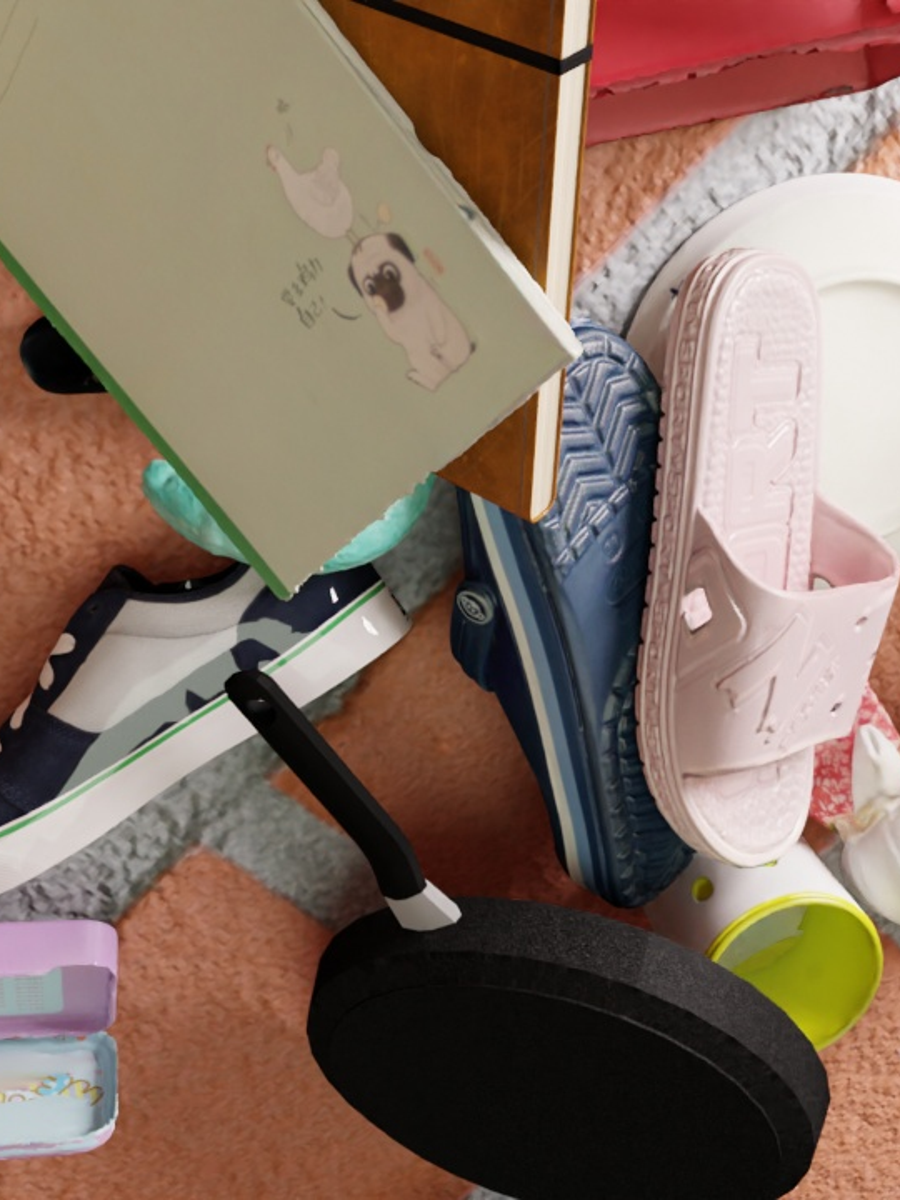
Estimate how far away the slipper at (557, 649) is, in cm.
60.7
